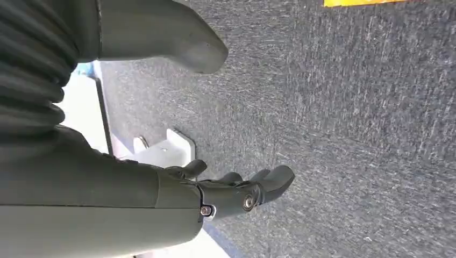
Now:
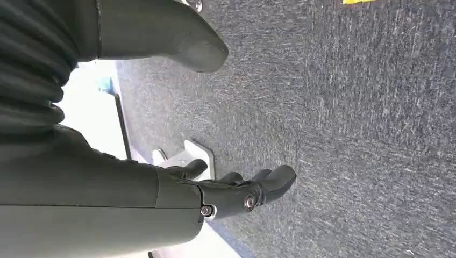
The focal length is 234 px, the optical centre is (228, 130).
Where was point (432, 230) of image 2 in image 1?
[388, 219]
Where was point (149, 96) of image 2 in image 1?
[132, 83]
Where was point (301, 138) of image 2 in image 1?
[280, 132]
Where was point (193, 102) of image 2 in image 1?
[177, 92]
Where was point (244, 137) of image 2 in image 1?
[225, 128]
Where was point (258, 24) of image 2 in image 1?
[244, 19]
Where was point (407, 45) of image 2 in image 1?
[378, 50]
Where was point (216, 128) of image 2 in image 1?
[199, 118]
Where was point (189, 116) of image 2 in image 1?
[172, 105]
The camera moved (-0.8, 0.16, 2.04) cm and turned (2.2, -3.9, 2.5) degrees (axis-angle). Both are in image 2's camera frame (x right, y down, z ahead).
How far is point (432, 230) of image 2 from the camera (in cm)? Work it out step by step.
Match in image 1: (388, 219)
Lens distortion: small
Corrected for the turn = (388, 219) rotated by (-2.2, 3.9, -2.5) degrees = (420, 226)
Shift in x = 420 - 432 = -12 px
Pixels from centre = 420 - 228 = 192 px
Depth = (focal length * move right - pixels from centre * move ahead) / shift = (234 * (-0.8) - 192 * 2.04) / (-12) = (-187.2 - 391.68) / (-12) = -578.88 / (-12) = 48.2 cm
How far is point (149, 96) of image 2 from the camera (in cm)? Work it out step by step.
Match in image 1: (132, 83)
Lens distortion: small
Corrected for the turn = (132, 83) rotated by (-2.2, 3.9, -2.5) degrees = (149, 97)
Shift in y = 97 - 96 = 1 px, too small to triangulate
Depth by eye: about 175.6 cm
